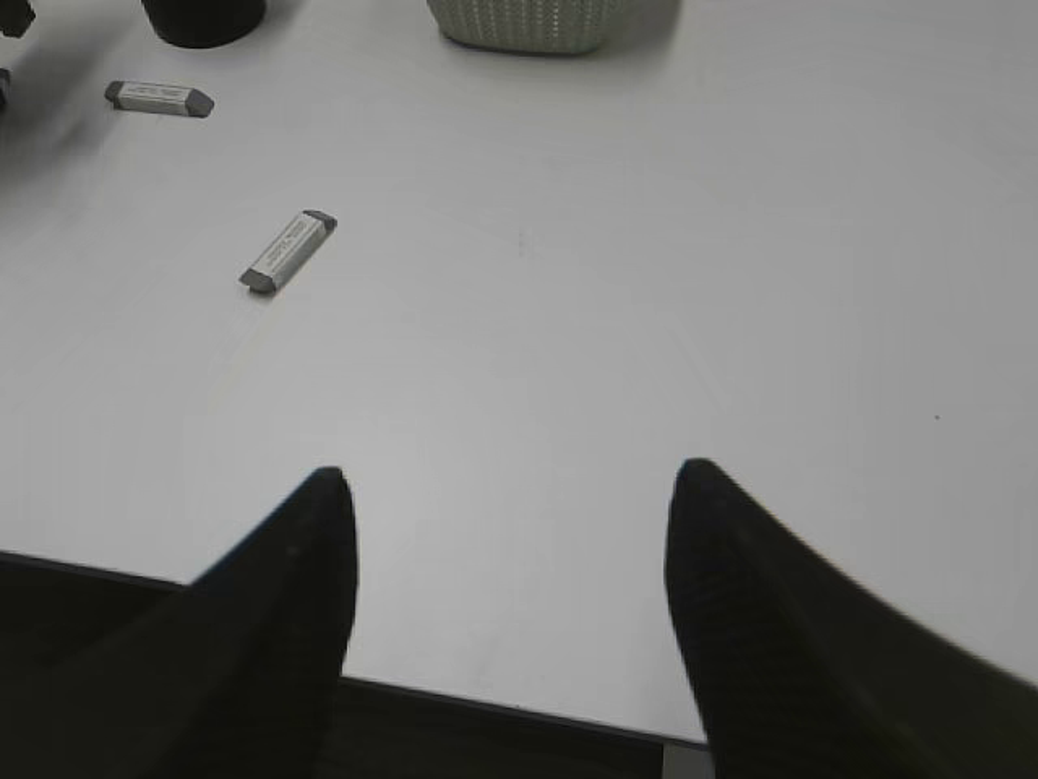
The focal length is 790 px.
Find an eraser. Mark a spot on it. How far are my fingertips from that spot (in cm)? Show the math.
Where the fingertips would meet: pixel (514, 526), depth ≈ 12.1 cm
Eraser: pixel (132, 96), depth ≈ 49.6 cm
Ahead = object depth - fingertip depth = 49.6 - 12.1 = 37.5 cm
Right of the fingertips ≈ -24.0 cm
Down from the fingertips ≈ -18.8 cm
Total distance = sqrt(ahead^2 + right^2 + down^2) = sqrt(37.5^2 + (-24.0)^2 + (-18.8)^2) = 48.3 cm
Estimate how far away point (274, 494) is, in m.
0.36
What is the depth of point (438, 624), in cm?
32.8
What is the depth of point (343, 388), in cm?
38.9
